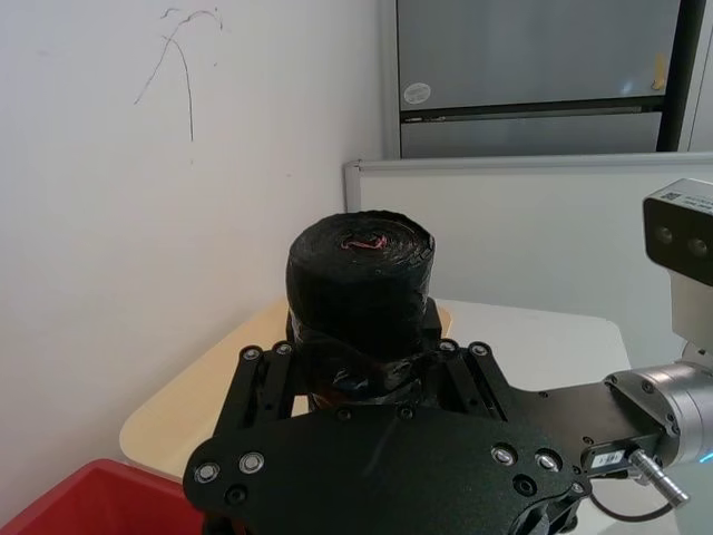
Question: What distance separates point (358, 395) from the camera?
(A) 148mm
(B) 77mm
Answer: A

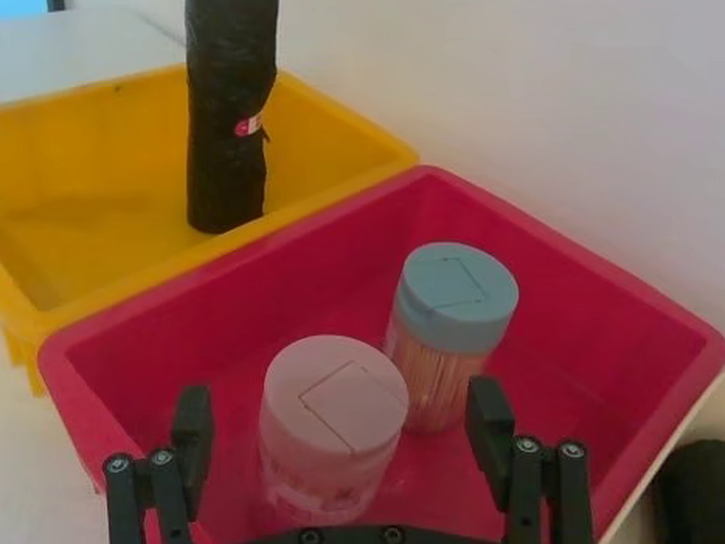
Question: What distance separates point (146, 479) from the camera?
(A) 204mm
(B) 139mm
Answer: B

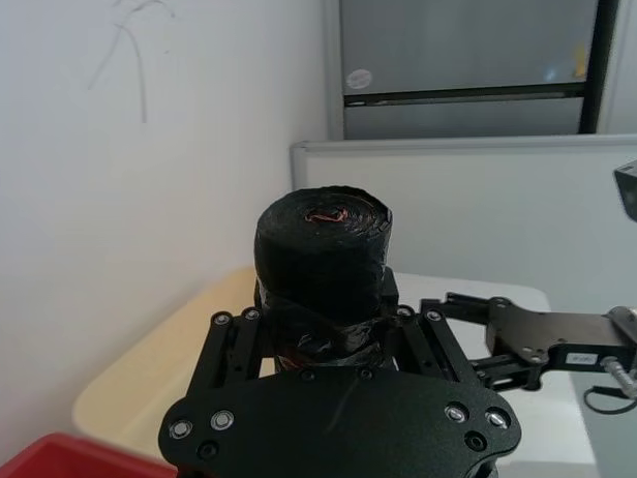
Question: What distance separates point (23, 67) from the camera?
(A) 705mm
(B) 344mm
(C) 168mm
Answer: B

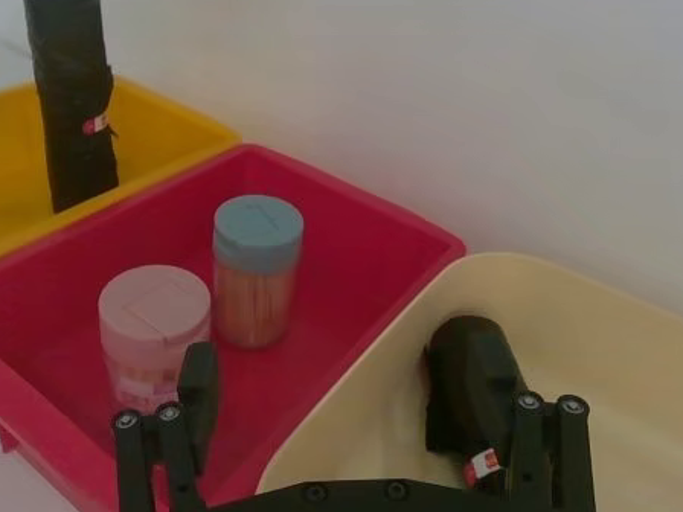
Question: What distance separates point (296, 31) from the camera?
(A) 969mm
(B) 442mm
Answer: B

